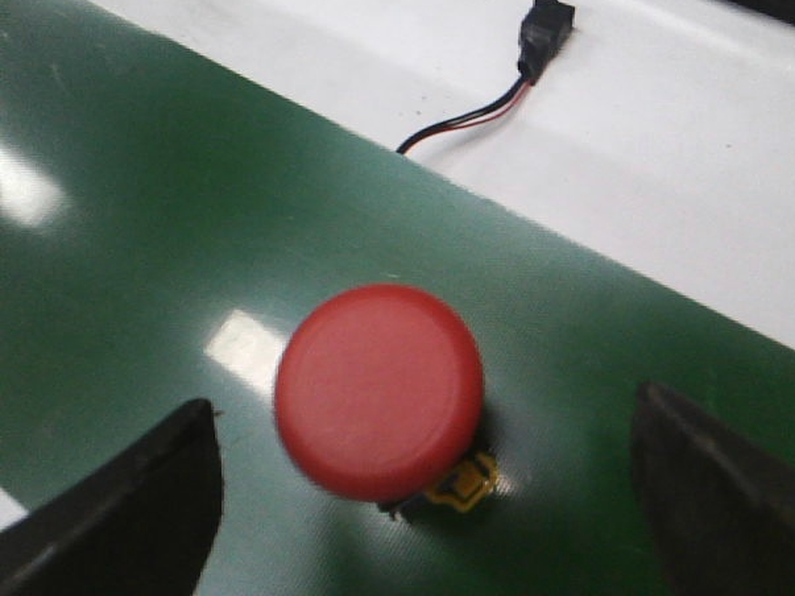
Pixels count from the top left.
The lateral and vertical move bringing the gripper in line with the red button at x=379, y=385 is 0.009 m left and 0.014 m up.
